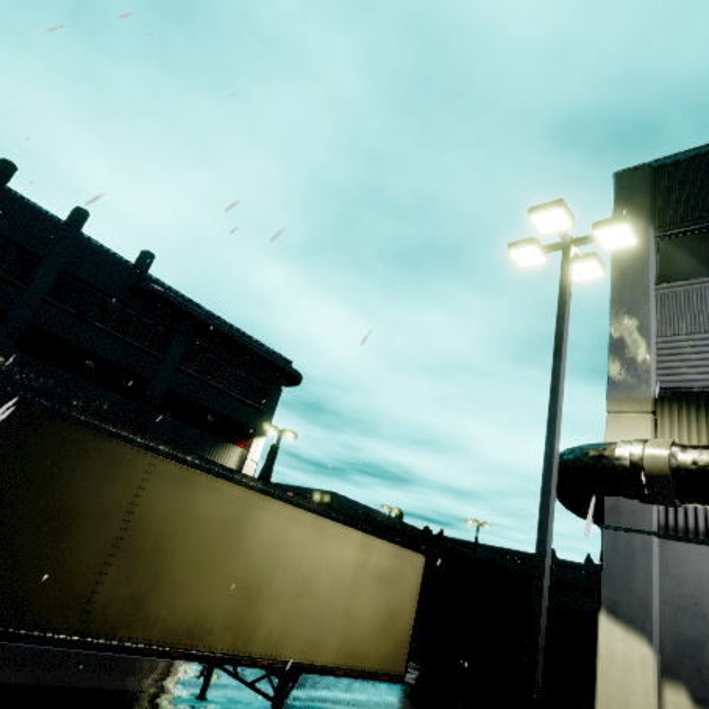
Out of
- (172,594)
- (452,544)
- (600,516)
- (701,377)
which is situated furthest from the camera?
(452,544)

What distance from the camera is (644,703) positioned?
9161mm

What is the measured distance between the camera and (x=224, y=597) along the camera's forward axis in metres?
8.78

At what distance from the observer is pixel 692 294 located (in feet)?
38.3

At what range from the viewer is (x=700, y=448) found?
29.7ft

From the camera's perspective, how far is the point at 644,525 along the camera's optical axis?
33.6ft

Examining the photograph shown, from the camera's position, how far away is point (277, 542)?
9.64m

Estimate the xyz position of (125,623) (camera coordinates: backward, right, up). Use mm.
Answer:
(-7631, -3307, -3847)

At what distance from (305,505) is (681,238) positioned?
11359mm

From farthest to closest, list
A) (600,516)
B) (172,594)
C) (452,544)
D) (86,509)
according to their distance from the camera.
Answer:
(452,544) > (600,516) > (172,594) > (86,509)

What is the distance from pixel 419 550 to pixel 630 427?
5.68 metres

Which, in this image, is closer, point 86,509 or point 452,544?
point 86,509

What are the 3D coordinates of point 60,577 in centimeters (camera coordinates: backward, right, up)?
(-705, -396, -295)

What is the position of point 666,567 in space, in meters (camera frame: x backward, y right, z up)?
(-9.90, 5.94, -4.01)

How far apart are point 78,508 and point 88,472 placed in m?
0.48

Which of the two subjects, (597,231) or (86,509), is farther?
(597,231)

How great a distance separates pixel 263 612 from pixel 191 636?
1.38 m

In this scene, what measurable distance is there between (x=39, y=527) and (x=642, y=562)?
1036 cm

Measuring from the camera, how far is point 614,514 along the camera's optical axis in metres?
10.7

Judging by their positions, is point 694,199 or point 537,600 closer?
point 537,600

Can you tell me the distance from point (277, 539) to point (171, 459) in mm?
2698

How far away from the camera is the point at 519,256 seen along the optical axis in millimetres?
10869

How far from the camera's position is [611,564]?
10.3m
